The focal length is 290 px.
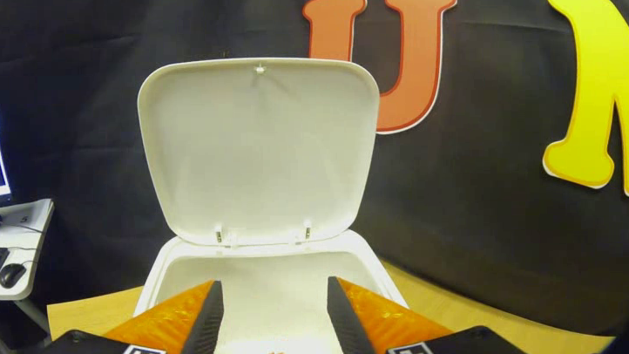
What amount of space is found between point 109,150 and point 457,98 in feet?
3.08

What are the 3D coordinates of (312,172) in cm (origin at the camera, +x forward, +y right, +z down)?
(25.8, -0.2, -0.5)

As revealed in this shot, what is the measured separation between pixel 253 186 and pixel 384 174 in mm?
311

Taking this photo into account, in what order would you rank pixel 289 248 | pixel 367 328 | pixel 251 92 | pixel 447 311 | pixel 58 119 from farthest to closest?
1. pixel 58 119
2. pixel 447 311
3. pixel 289 248
4. pixel 251 92
5. pixel 367 328

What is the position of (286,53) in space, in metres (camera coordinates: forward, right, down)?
(0.562, -0.056, -0.312)

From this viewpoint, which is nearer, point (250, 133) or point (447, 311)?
point (250, 133)

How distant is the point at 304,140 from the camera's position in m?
0.24

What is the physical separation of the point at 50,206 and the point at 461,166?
45.93 inches

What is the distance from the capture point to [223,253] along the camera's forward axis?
0.895 ft

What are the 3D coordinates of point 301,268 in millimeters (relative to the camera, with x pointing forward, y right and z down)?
(306, -12, 121)

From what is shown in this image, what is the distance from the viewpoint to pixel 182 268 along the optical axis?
257 mm

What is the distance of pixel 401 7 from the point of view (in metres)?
0.38

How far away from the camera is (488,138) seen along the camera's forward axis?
1.193 ft

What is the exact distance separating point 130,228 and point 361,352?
104.1 centimetres

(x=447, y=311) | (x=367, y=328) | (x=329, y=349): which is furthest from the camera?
(x=447, y=311)

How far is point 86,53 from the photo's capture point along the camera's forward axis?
54.7cm

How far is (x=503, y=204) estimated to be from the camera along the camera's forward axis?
378mm

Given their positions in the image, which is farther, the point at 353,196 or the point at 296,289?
the point at 296,289

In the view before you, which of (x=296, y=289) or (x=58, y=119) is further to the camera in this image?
(x=58, y=119)

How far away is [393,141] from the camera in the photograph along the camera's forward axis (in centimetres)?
47.5

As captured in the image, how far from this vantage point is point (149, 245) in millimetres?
901

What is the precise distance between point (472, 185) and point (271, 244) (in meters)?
0.33

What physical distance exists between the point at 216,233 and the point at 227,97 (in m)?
0.16
